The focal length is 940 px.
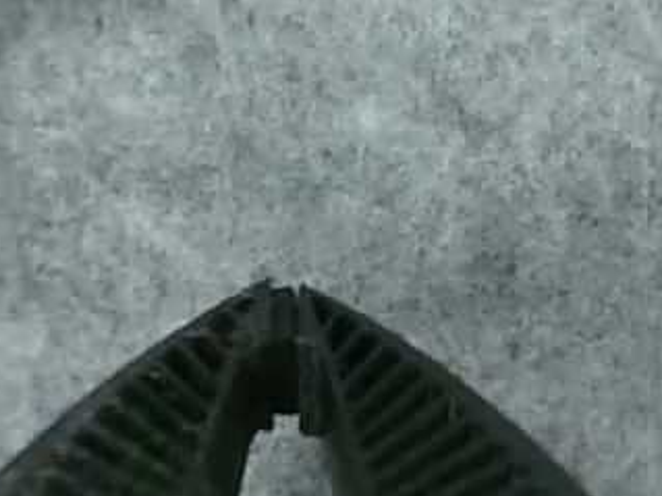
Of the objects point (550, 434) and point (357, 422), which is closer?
point (357, 422)

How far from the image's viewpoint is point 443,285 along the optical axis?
154mm

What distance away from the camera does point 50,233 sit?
0.15 m

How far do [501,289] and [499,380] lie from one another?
0.049 ft

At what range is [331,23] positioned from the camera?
152 millimetres

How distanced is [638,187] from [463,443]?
71 mm

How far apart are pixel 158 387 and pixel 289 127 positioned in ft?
0.18

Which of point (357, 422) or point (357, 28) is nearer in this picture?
point (357, 422)

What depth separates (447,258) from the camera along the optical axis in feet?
0.51

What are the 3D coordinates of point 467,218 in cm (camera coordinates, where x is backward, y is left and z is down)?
(-15.4, -2.2, -0.5)

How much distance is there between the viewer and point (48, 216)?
14.9 cm

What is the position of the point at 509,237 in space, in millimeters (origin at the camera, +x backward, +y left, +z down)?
(-155, -29, -2)

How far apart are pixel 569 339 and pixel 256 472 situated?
0.181 ft

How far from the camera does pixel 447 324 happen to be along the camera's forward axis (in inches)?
6.07

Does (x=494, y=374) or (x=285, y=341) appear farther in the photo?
(x=494, y=374)

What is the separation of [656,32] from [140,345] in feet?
0.33

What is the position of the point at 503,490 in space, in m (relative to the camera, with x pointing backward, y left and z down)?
(-0.094, -0.017, 0.024)

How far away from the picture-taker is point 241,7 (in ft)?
0.49

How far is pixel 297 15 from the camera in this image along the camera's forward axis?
0.15 metres

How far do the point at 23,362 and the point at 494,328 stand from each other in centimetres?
7.5

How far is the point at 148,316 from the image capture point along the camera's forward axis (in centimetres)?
15.0
